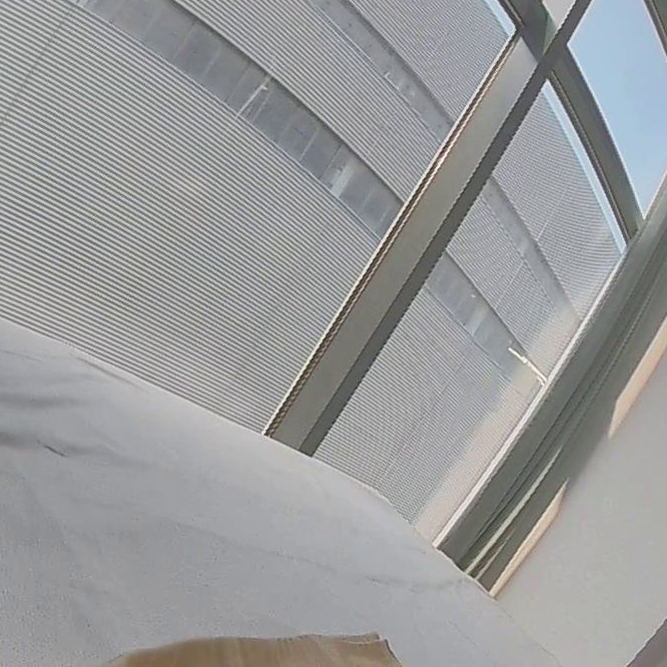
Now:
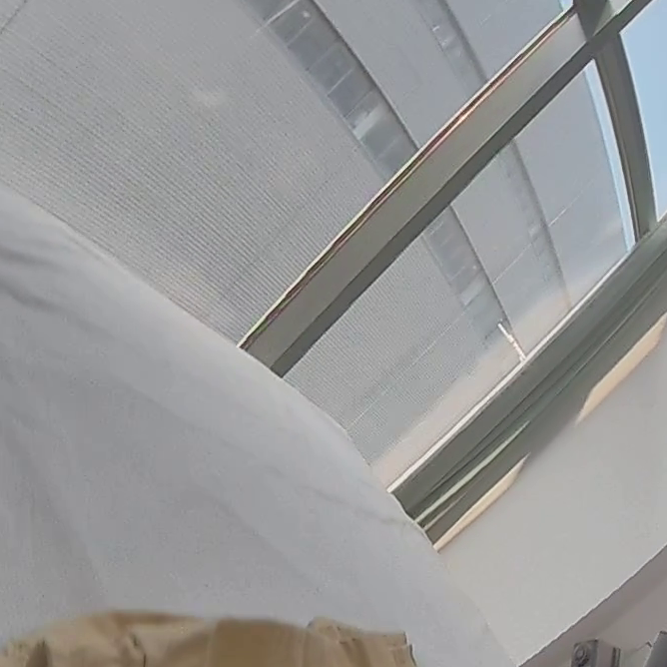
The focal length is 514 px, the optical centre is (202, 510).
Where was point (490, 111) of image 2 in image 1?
[464, 151]
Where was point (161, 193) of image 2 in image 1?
[165, 297]
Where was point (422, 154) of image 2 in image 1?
[409, 206]
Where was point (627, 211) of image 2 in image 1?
[612, 215]
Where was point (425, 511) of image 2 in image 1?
[475, 559]
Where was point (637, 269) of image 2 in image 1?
[635, 269]
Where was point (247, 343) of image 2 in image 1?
[271, 428]
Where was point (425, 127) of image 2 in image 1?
[401, 175]
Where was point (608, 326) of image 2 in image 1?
[619, 331]
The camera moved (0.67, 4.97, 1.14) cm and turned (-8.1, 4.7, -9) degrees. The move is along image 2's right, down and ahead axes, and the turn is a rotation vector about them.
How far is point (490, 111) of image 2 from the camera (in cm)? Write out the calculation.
Match in image 1: (464, 151)
Lens distortion: too large to triangulate
Estimated depth ~ 106.3 cm
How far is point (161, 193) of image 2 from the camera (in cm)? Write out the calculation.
Match in image 1: (165, 297)
Lens distortion: too large to triangulate
Estimated depth ~ 108.3 cm
